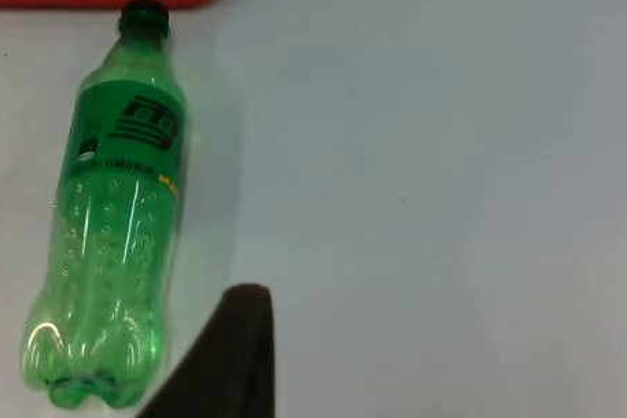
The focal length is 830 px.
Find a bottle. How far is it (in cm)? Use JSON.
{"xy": [95, 339], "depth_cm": 37.6}
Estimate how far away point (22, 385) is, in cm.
40.7
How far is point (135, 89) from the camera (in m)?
0.449
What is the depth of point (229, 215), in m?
0.465
